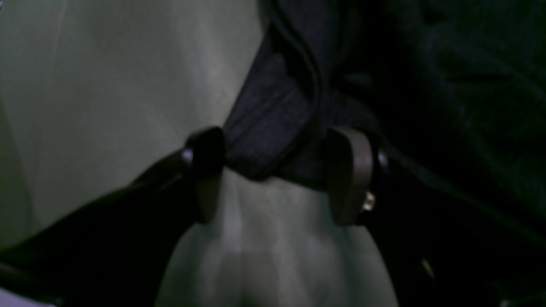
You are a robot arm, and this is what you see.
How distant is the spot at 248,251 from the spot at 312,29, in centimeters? 12.4
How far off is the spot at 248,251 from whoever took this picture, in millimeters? 139
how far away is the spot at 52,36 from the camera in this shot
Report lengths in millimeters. 158
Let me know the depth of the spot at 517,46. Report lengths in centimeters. 11.1
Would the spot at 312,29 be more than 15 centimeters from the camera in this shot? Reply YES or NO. NO
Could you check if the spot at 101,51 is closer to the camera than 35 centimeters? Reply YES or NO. YES
